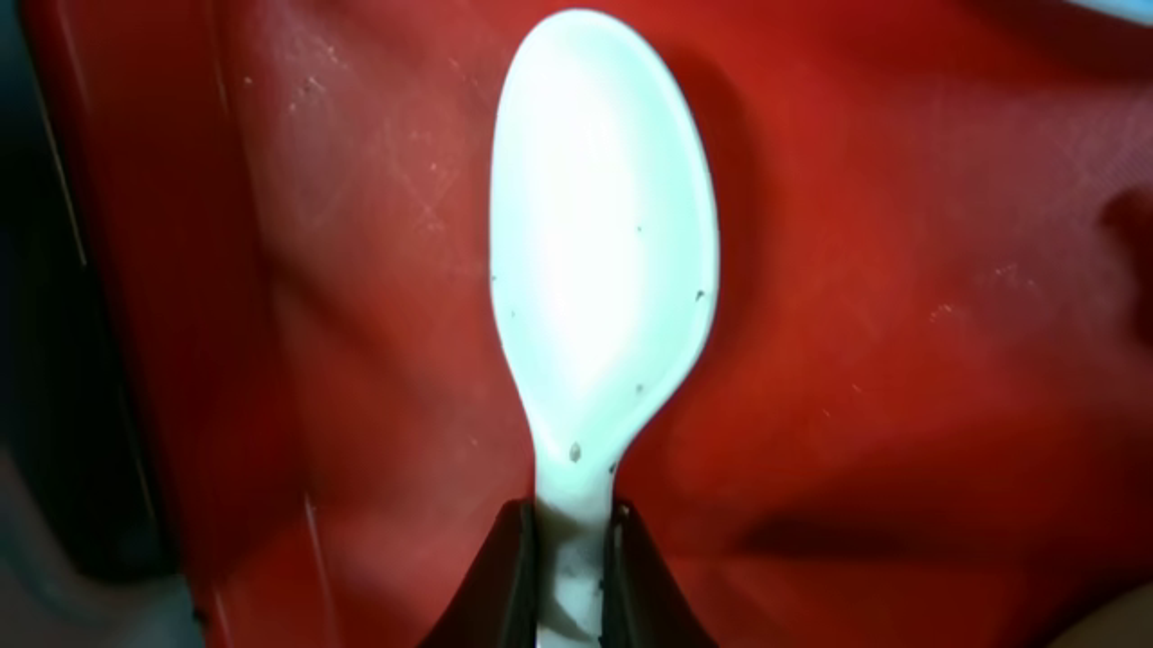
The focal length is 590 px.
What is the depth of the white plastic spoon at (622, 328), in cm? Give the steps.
Physical size ≈ 3.1 cm
Edge pixels: (498, 328), (710, 328)
Size in the image = 710 - 498 = 212 px
Distance = focal length · physical size / size in the image = 590 · 3.1 / 212 = 8.6 cm
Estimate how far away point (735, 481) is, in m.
0.09
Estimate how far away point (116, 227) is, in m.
0.08
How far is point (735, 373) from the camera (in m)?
0.09
